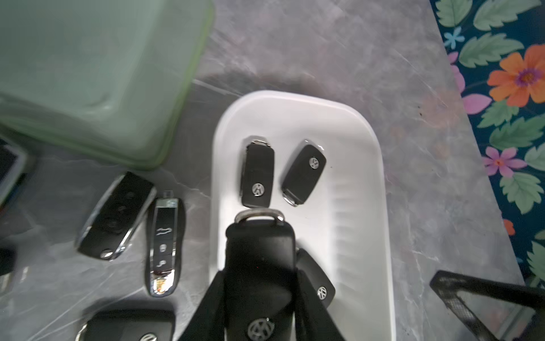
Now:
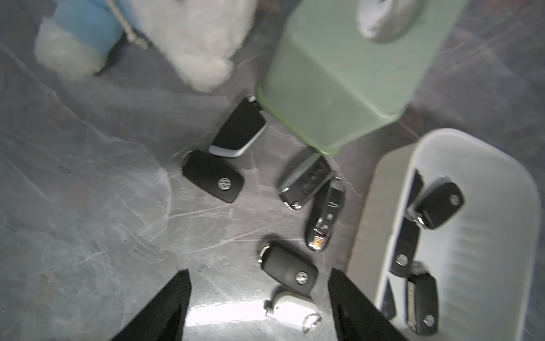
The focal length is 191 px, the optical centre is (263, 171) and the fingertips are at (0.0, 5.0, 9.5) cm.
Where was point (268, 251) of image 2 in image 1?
[86, 333]
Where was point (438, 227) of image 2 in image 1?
[307, 199]
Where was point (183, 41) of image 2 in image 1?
out of view
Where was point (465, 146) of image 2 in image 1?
[292, 104]
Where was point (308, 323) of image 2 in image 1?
out of view
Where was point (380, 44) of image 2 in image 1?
out of view
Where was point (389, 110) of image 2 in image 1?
[90, 102]
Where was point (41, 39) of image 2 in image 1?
out of view
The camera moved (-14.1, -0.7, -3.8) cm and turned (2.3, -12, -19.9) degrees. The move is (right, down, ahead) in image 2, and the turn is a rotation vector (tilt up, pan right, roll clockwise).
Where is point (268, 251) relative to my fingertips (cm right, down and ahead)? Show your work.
Same point in image 1: (86, 333)
Lens distortion: small
Without the rotation = (86, 333) rotated by (-2.3, 12, 19.9) degrees = (109, 263)
Parallax in x = 109 - 268 = -159 px
Pixels from centre = 109 - 263 = -154 px
Depth = (focal length × move right - pixels from centre × move ahead) / parallax = (191 × (-14.1) - (-154) × (-3.8)) / (-159) = (-2693.1 - 585.2) / (-159) = -3278.3 / (-159) = 20.6 cm
Right of the camera ≈ 0.5 cm
Down from the camera ≈ 8.1 cm
From the fingertips = (right, down, depth) - fingertips = (0.5, 8.1, 20.6) - (0.0, 5.0, 9.5) = (0.5, 3.1, 11.1) cm
Would the fingertips close on that exact spot? no
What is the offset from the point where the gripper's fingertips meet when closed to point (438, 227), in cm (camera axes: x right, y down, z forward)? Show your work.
Same point in image 1: (307, 199)
Lens distortion: small
Without the rotation = (307, 199) rotated by (-2.3, 12, 19.9) degrees = (337, 231)
Parallax in x = 337 - 438 = -101 px
Pixels from centre = 337 - 263 = 74 px
Depth = (focal length × move right - pixels from centre × move ahead) / parallax = (191 × (-14.1) - 74 × (-3.8)) / (-101) = (-2693.1 - (-281.2)) / (-101) = -2411.9 / (-101) = 23.9 cm
Right of the camera ≈ 22.1 cm
Down from the camera ≈ 6.6 cm
From the fingertips = (right, down, depth) - fingertips = (22.1, 6.6, 23.9) - (0.0, 5.0, 9.5) = (22.1, 1.6, 14.4) cm
Would the fingertips close on that exact spot? no
